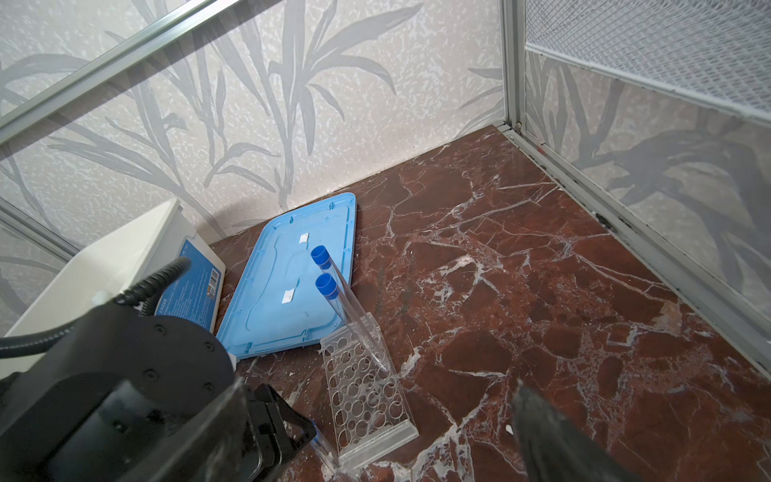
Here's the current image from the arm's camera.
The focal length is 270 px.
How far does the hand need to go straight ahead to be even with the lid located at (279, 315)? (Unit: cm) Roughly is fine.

30cm ahead.

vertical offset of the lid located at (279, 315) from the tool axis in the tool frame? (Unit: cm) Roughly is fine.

It's 22cm down in the gripper's frame.

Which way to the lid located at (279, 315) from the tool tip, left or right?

Confirmed: left.

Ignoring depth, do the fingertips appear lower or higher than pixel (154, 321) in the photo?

The fingertips are lower in the photo.

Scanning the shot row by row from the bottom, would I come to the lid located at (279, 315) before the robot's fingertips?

No.

